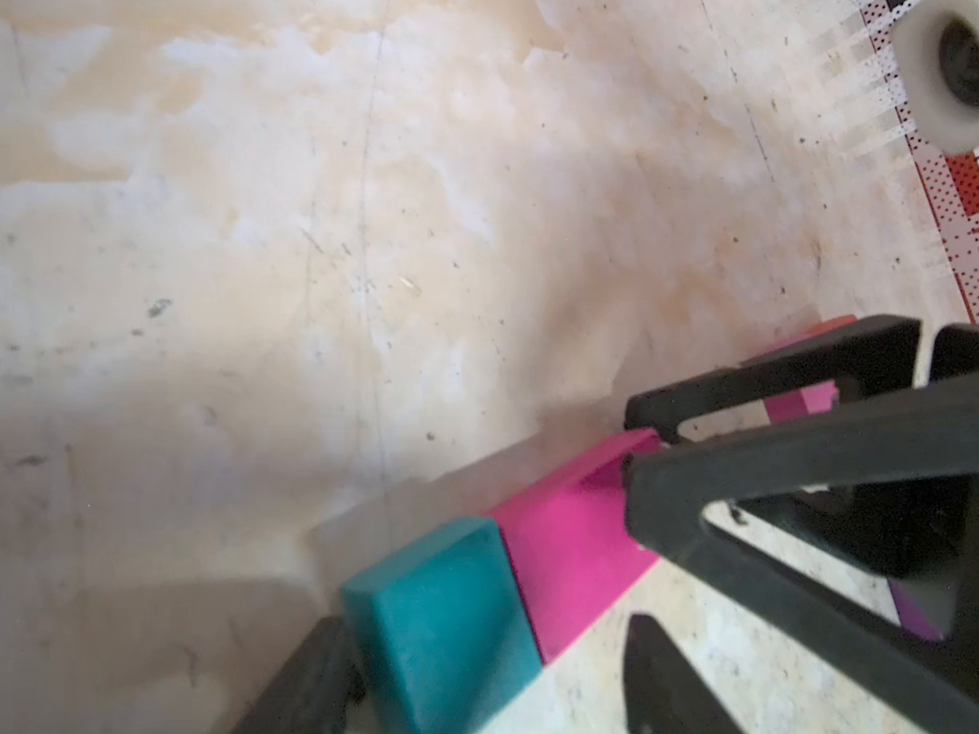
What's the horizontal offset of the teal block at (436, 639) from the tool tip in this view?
0.008 m to the left

